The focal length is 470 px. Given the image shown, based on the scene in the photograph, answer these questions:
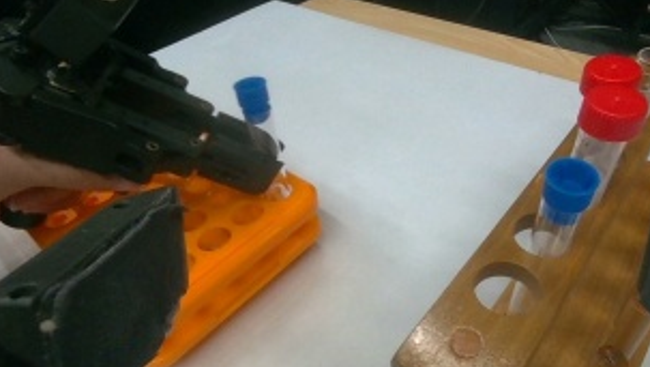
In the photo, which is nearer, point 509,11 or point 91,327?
point 91,327

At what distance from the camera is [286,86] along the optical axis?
46.7 cm

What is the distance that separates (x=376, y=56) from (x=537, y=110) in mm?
183

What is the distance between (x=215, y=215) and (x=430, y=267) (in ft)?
0.417

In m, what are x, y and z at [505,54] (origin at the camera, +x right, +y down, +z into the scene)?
(0.199, -0.142, 0.496)

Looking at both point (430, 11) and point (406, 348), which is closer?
point (406, 348)

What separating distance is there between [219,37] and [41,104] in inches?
16.56

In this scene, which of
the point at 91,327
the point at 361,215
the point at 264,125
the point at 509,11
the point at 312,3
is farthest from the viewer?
the point at 509,11

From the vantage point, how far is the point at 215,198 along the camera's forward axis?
0.277 m

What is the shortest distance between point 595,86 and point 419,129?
0.693ft

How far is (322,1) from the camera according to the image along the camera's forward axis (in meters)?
0.690

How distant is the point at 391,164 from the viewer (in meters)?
0.352

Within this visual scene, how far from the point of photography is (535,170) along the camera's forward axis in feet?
1.055

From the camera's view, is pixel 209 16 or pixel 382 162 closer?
pixel 382 162

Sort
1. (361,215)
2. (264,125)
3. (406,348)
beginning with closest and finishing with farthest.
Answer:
(406,348) → (264,125) → (361,215)

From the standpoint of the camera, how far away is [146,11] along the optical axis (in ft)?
3.679

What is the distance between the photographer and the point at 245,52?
1.777 ft

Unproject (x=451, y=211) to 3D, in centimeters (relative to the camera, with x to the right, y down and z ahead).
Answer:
(8.5, 1.9, 30.5)

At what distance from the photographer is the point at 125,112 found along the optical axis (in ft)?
0.711

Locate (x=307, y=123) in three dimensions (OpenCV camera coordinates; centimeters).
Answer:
(-1.4, -5.3, 41.0)

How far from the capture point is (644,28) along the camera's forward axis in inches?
67.05

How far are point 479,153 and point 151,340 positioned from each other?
306 mm

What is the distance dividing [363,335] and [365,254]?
5.6 cm
